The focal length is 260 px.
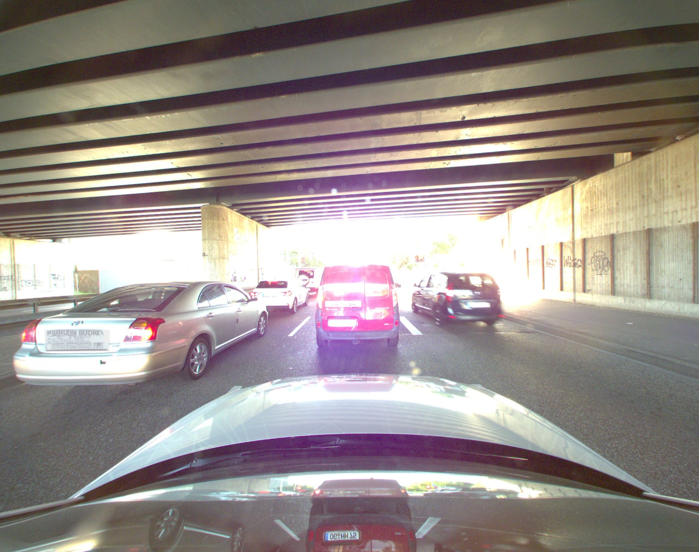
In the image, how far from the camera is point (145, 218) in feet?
53.5

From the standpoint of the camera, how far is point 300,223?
780 inches

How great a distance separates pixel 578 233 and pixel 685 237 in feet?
11.0

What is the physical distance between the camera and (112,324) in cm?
305

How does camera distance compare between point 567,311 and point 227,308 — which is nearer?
point 227,308

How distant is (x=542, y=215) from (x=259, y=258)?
51.4 ft

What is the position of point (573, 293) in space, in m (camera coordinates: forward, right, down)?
(10.31, 8.63, 0.74)

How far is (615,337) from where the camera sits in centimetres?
532

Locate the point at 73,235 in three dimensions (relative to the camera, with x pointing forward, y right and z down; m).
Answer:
(21.92, -23.53, -3.24)

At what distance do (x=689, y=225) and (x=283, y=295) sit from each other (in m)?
11.8

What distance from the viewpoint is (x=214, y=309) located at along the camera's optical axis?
14.4ft

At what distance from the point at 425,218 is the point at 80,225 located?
948 inches

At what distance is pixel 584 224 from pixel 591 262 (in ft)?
4.64

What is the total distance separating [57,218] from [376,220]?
20.0m

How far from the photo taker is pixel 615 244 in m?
8.53

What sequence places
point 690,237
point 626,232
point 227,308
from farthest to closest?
point 626,232, point 690,237, point 227,308

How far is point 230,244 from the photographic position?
13.3 m

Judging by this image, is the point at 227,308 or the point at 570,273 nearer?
the point at 227,308

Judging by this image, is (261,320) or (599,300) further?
(599,300)

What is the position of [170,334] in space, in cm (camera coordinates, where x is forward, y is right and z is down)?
(337, -237, 77)

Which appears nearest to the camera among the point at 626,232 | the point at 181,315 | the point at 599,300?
the point at 181,315

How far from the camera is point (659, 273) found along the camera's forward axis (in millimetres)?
7340

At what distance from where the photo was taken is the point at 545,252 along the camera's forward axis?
462 inches
